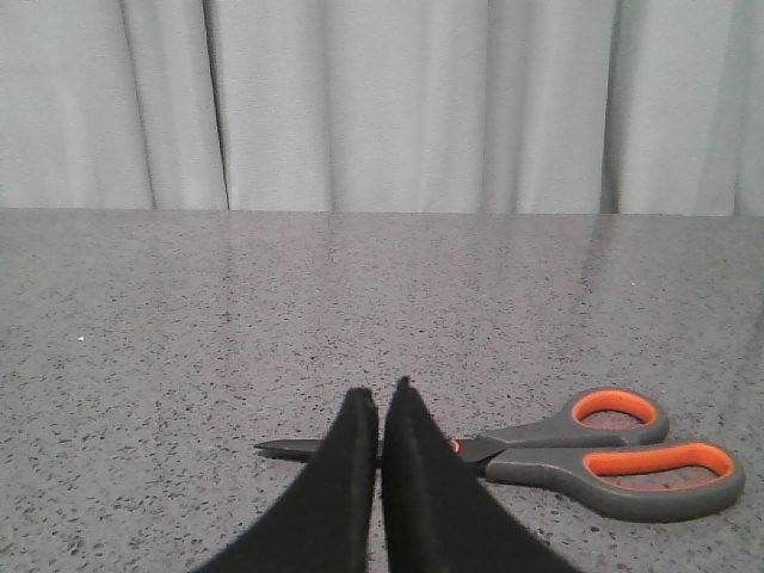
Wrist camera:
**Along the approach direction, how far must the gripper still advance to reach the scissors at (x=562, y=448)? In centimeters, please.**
Looks like 10.9 cm.

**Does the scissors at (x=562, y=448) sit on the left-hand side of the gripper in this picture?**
No.

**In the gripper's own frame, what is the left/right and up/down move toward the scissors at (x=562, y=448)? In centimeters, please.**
You'd move 7.8 cm to the right and 8.9 cm down.

